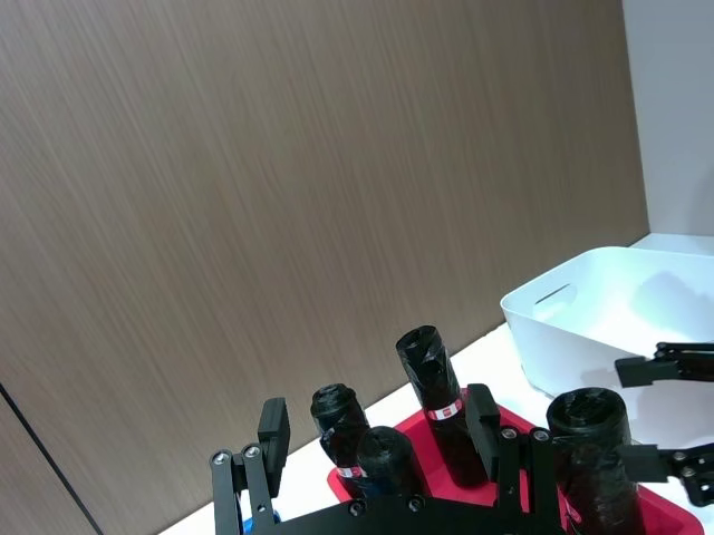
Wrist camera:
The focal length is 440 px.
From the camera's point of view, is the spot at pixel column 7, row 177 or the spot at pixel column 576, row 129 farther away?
the spot at pixel column 576, row 129
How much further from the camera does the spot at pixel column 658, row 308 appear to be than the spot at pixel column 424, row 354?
approx. 15.4 cm
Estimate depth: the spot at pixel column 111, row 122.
approx. 44.4 cm
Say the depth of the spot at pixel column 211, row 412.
approx. 52.5 cm
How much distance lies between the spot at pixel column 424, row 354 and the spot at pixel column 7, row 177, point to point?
approx. 42.6 cm
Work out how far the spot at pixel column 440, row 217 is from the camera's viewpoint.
approx. 63.4 cm
